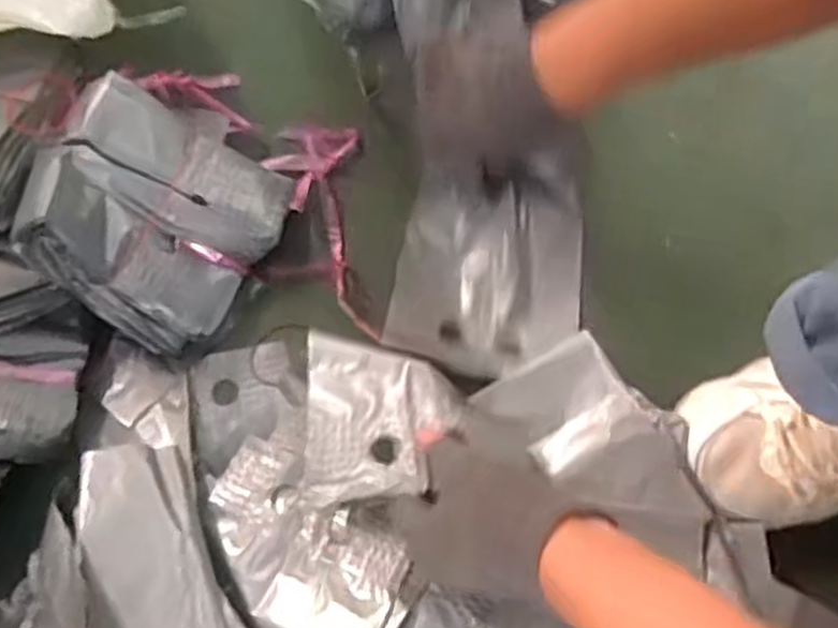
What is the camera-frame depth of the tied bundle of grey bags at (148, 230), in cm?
59.8
